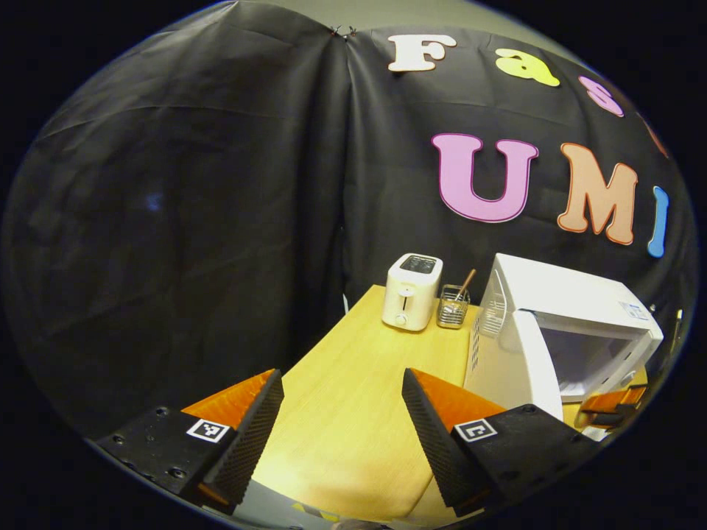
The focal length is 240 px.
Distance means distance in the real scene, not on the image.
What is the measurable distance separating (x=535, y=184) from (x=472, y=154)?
0.221m

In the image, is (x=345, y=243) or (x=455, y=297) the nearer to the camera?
(x=455, y=297)

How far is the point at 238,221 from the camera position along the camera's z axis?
0.435m

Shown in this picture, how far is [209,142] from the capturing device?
0.339m

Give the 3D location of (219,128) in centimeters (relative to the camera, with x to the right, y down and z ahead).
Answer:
(-27.0, -32.0, 34.5)

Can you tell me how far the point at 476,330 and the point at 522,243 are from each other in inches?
14.41

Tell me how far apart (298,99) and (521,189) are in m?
0.708

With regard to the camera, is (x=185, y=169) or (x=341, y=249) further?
(x=341, y=249)

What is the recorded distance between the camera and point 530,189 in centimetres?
52.0

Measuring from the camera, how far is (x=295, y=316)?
66.2 centimetres

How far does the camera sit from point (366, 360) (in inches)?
18.02

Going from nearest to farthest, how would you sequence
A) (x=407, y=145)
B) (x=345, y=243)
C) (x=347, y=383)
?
(x=347, y=383) < (x=407, y=145) < (x=345, y=243)

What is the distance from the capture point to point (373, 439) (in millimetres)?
270

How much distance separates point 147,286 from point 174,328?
0.348 feet

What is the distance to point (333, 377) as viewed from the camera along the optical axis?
0.402 m

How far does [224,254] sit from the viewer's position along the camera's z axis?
418mm

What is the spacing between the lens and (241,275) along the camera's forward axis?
45.4cm

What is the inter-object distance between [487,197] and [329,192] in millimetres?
496

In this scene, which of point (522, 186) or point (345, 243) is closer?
point (522, 186)

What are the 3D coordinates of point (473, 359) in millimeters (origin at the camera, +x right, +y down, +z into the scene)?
(243, 212, 392)

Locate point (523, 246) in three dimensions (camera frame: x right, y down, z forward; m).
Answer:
(0.527, -0.069, 0.591)

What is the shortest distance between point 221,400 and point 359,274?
767 mm

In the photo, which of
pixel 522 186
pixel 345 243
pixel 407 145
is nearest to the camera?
pixel 522 186
